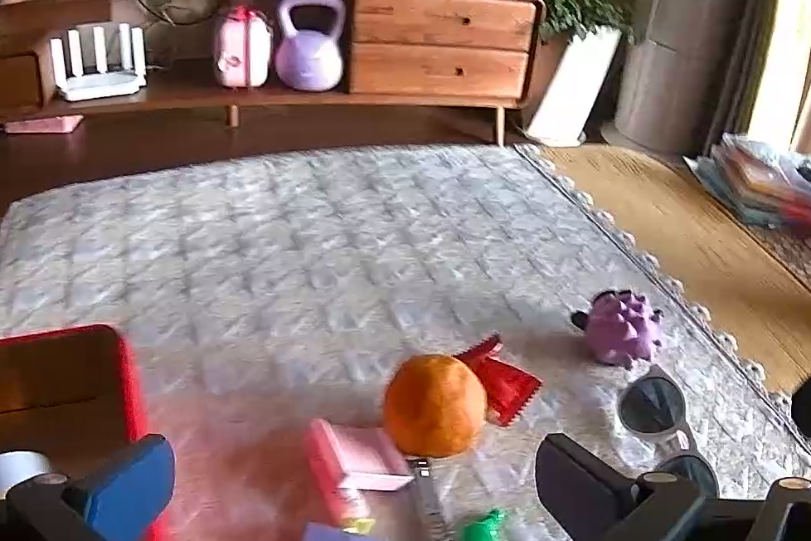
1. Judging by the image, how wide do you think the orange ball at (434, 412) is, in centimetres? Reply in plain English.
In reality, the orange ball at (434, 412) is 5.2 centimetres wide.
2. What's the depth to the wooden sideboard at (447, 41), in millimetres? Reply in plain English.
The wooden sideboard at (447, 41) sits 1564 millimetres from the camera.
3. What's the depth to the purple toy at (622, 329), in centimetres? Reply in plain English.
The purple toy at (622, 329) lies at roughly 36.2 centimetres from the camera.
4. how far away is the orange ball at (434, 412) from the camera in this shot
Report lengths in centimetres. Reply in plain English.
The orange ball at (434, 412) sits 29.8 centimetres from the camera.
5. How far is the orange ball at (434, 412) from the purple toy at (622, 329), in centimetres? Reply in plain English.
Measured point to point, the orange ball at (434, 412) and the purple toy at (622, 329) are 14.7 centimetres apart.
